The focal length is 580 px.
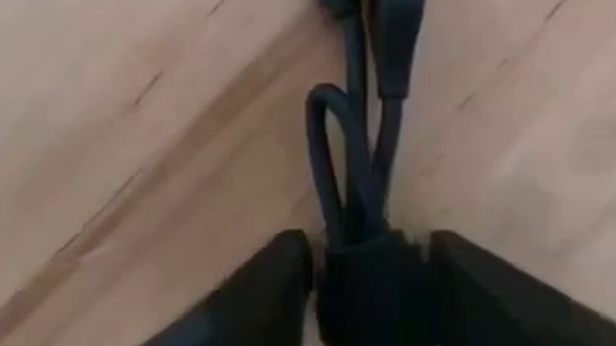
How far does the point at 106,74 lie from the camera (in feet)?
0.317

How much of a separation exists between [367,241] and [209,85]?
37mm

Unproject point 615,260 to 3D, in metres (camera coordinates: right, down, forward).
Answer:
(0.056, 0.016, 0.104)

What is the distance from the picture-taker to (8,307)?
0.101 metres

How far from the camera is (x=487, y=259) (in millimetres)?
90

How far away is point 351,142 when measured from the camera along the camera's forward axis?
0.089 metres

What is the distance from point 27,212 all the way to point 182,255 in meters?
0.027

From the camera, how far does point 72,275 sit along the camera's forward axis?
0.101 meters

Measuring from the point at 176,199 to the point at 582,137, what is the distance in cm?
7.1

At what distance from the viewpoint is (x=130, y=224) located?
0.328 feet

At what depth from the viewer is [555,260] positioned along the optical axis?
10.4cm

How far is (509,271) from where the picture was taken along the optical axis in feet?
0.278

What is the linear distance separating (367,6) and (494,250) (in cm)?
4.8

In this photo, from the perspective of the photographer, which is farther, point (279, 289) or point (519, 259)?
point (519, 259)

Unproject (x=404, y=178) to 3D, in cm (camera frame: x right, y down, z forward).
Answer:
(1.6, 0.1, 9.8)

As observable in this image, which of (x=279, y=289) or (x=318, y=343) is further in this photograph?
(x=318, y=343)

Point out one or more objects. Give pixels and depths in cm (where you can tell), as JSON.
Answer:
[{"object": "black USB cable", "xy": [356, 101]}, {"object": "wrap", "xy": [370, 302], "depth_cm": 9.2}]
